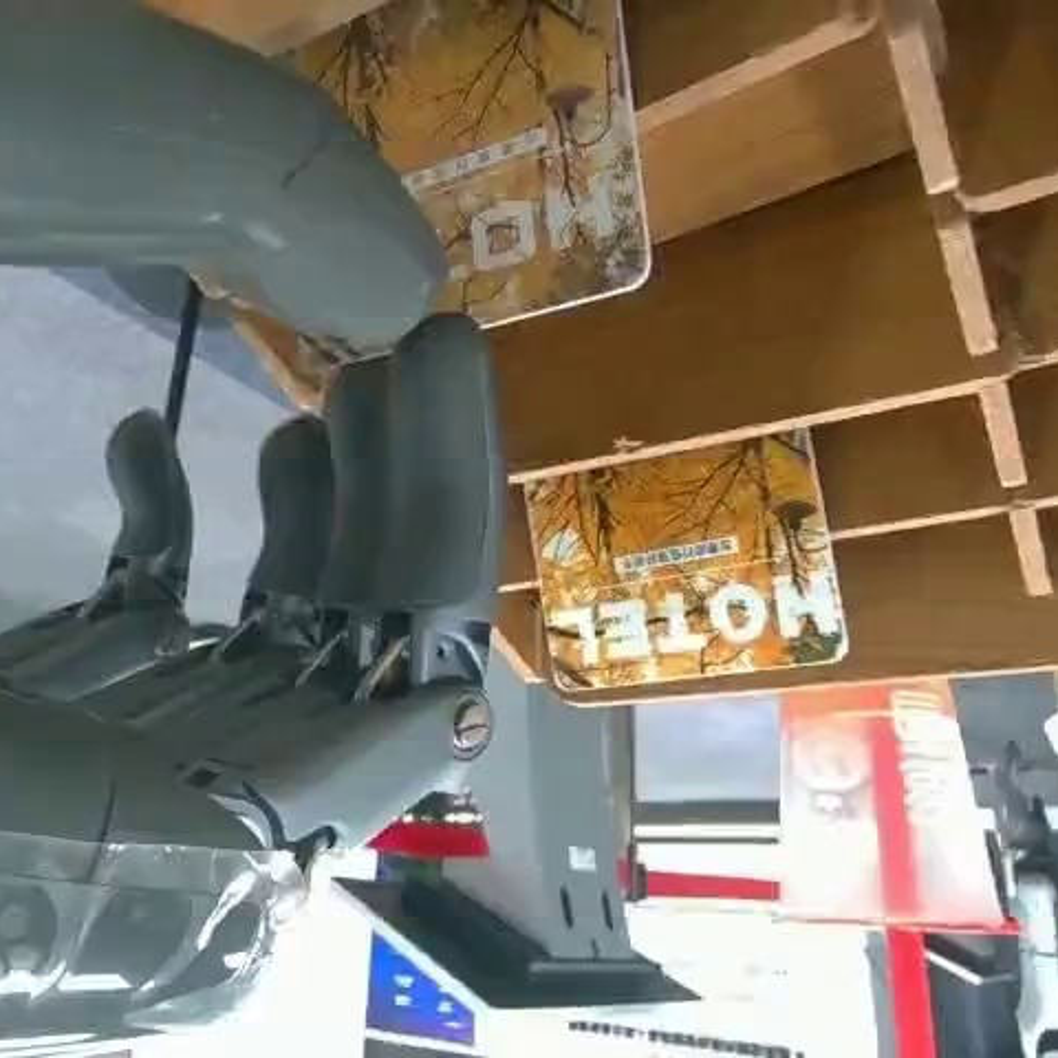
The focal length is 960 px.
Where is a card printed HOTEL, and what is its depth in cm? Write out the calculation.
Position in the image: (686, 563)
Opposite edges: (539, 595), (832, 545)
Span in pixels = √((832 − 539)² + (595 − 545)²) = 297 px
Real span ≈ 5.5 cm
Depth = focal length × real span ÷ span in pixels = 960 × 5.5 ÷ 297 = 17.8 cm
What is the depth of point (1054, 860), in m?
1.780
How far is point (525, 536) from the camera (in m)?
0.199
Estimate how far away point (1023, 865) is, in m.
1.797
